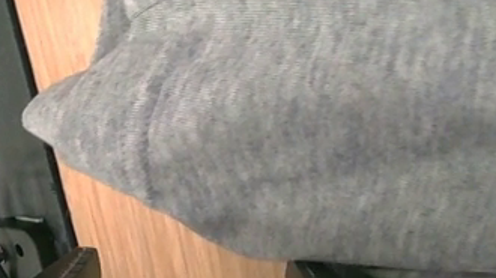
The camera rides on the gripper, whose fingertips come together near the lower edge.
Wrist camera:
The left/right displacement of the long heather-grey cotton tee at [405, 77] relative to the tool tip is 3.9cm to the right.
